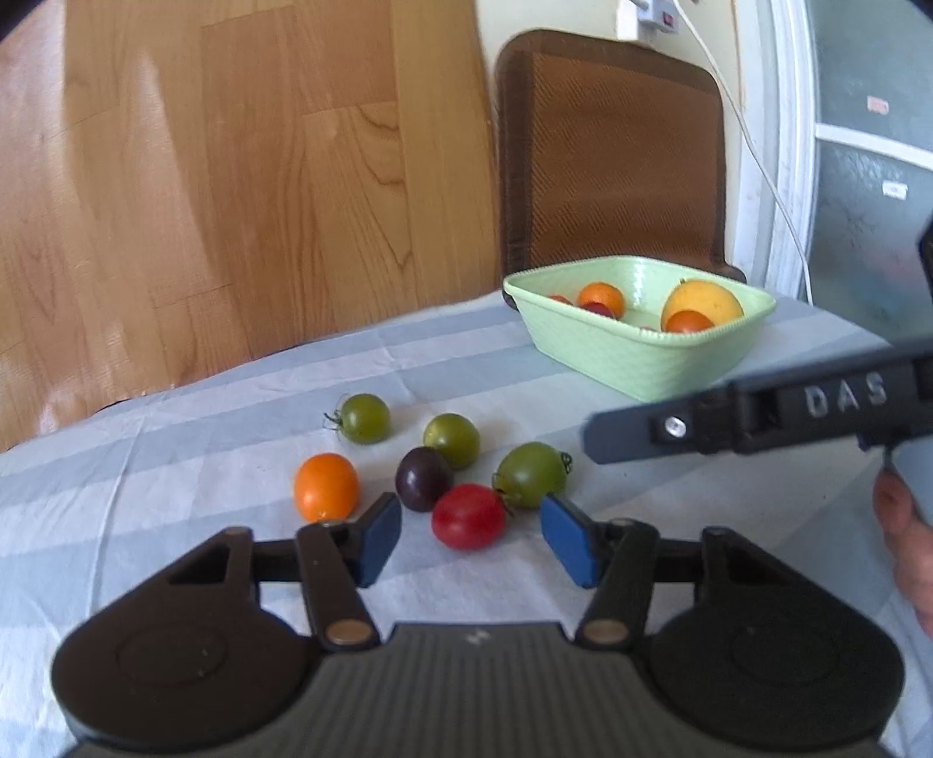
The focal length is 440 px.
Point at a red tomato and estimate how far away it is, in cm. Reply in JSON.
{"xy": [467, 516], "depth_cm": 16.2}
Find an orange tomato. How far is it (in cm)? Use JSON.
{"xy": [325, 490], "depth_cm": 17.6}
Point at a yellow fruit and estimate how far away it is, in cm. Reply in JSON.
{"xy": [707, 298], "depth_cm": 25.8}
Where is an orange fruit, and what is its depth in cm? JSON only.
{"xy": [604, 293], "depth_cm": 34.0}
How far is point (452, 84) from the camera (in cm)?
33.6
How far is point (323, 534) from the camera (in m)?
0.095
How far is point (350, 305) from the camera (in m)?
0.413
